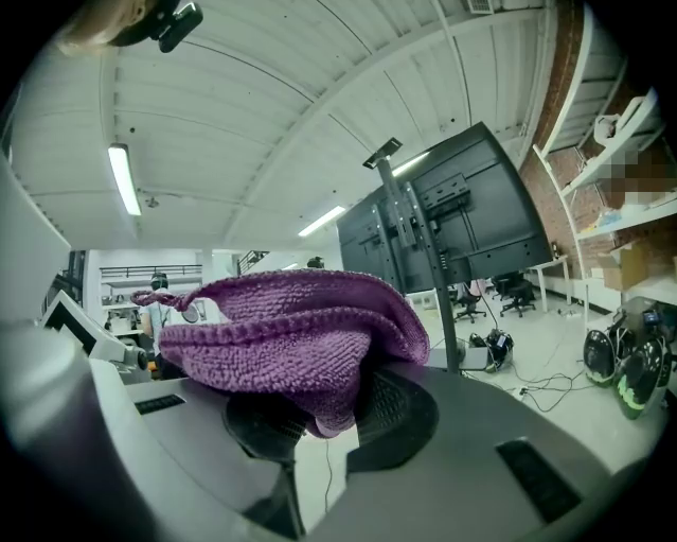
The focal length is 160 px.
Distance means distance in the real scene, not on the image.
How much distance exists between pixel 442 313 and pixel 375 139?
2.23 metres

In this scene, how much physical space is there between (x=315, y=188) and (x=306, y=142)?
92.4 cm

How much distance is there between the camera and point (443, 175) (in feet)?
2.03

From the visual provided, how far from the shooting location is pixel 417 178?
28.40 inches

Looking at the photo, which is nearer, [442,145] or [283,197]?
[442,145]

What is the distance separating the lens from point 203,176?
1547 millimetres

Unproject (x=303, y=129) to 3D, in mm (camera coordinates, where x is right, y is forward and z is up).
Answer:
(-348, 1281, 1427)

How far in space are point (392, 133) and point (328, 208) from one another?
191.7 cm

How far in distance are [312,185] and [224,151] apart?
1400 mm

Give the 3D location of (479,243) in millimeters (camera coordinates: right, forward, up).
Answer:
(573, 525, 110)

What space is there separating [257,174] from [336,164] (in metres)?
1.13

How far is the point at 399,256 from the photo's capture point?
0.81 meters

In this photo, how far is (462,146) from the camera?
0.53 metres

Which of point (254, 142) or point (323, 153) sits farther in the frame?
point (323, 153)

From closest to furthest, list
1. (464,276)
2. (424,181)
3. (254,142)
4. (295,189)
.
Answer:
(464,276) < (424,181) < (254,142) < (295,189)

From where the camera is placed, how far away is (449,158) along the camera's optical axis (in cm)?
58.0

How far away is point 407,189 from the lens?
644 millimetres

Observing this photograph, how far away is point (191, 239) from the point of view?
2.67 m

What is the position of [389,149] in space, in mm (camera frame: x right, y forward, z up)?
(294, 762, 696)

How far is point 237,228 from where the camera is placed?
296.6cm

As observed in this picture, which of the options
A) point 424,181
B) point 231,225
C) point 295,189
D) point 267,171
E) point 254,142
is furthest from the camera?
point 231,225

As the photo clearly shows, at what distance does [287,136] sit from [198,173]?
127.5 centimetres
